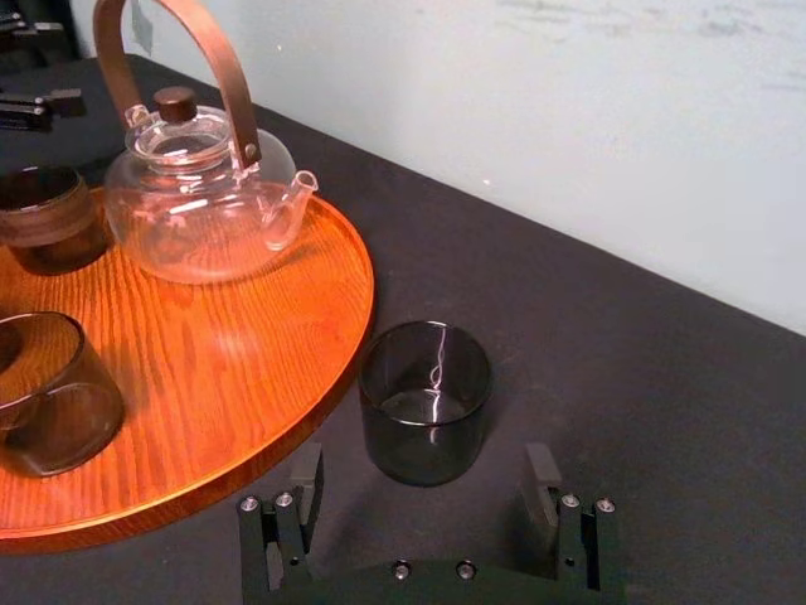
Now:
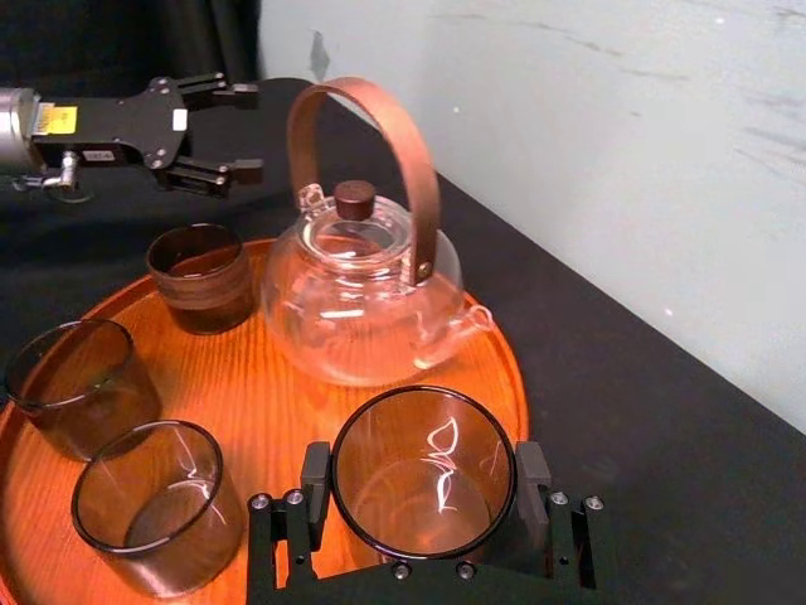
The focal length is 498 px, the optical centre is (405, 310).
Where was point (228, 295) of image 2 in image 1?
[74, 226]
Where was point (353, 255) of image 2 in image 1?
[185, 152]
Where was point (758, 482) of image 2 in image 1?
[563, 284]
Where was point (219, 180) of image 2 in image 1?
[37, 111]
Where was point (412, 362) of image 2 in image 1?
[263, 245]
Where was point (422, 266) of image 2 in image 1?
[247, 147]
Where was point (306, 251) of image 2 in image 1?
[140, 158]
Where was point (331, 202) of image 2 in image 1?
[157, 116]
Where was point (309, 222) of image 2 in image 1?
[139, 136]
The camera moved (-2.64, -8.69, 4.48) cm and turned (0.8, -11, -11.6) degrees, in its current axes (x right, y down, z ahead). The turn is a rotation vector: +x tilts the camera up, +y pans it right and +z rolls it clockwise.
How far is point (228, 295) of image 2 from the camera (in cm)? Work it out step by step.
In image 1: (74, 226)
Lens distortion: small
Without the rotation = (74, 226) rotated by (-0.8, 11, 11.6) degrees = (218, 191)
Disparity in y = 191 - 295 = -104 px
Pixels from centre = 191 - 310 = -119 px
Depth = (focal length * move down - pixels from centre * move ahead) / disparity = (498 * (-8.69) - (-119) * 4.48) / (-104) = (-4327.62 - (-533.12)) / (-104) = -3794.5 / (-104) = 36.5 cm
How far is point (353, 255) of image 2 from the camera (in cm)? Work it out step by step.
In image 1: (185, 152)
Lens distortion: small
Without the rotation = (185, 152) rotated by (-0.8, 11, 11.6) degrees = (324, 139)
Disparity in y = 139 - 255 = -116 px
Pixels from centre = 139 - 310 = -171 px
Depth = (focal length * move down - pixels from centre * move ahead) / disparity = (498 * (-8.69) - (-171) * 4.48) / (-116) = (-4327.62 - (-766.08)) / (-116) = -3561.54 / (-116) = 30.7 cm
